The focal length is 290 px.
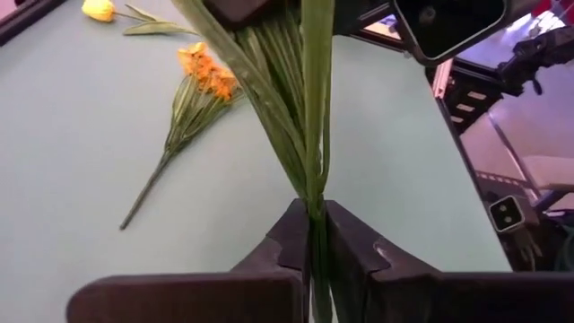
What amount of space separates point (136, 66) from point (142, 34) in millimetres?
92

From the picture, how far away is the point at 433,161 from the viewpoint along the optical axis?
48.9cm

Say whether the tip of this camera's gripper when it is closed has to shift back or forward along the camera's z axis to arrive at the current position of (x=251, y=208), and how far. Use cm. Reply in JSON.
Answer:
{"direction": "forward", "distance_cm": 23.4}

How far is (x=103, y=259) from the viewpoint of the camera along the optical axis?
26.8cm

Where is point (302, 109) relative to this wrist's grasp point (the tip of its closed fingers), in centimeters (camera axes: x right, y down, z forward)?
(-0.6, -3.7, -1.3)

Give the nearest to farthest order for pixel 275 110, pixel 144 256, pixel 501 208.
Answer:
pixel 275 110
pixel 144 256
pixel 501 208

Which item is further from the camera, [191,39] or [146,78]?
[191,39]

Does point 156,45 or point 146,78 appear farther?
point 156,45

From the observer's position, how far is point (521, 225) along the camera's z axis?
0.389m

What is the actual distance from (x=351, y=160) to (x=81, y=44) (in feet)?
1.459

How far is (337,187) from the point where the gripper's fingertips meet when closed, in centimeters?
29.5

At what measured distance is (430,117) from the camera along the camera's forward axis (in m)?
0.575

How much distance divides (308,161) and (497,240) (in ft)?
1.461

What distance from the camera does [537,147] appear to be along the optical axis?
7.665 ft

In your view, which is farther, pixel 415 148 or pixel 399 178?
pixel 415 148

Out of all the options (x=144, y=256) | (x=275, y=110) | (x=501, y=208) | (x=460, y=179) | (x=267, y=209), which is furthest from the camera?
(x=460, y=179)

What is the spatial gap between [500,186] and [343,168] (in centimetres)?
201.6

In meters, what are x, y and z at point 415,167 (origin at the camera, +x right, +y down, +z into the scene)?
(0.203, 0.005, 0.469)

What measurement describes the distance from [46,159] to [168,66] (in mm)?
220

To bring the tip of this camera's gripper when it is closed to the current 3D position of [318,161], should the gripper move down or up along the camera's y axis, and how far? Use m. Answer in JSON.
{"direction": "up", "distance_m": 0.020}

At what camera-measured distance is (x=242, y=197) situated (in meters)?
0.349

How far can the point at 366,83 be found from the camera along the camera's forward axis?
58.8 centimetres

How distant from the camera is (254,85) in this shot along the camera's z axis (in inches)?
3.65

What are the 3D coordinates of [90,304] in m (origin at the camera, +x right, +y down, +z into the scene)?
(-0.025, 0.018, 0.036)

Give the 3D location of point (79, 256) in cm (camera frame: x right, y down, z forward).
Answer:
(-19.3, 8.4, 26.4)

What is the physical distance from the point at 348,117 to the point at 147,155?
32.0 centimetres

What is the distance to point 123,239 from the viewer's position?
0.930ft
